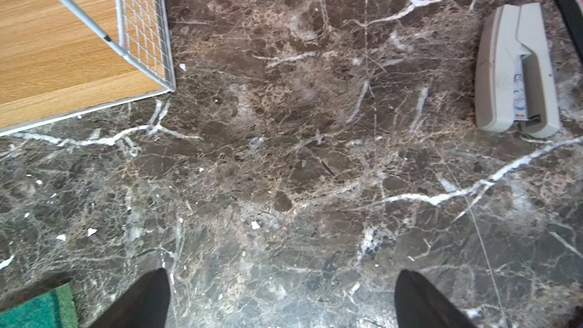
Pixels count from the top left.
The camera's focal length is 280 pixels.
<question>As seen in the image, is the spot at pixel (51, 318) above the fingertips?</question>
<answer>No.</answer>
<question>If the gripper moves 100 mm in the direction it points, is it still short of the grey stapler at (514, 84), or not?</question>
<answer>Yes.</answer>
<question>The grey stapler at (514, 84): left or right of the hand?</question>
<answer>right</answer>
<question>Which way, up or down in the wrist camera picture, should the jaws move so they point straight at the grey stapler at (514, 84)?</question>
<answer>up</answer>
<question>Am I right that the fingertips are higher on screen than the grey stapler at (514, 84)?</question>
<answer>No.</answer>
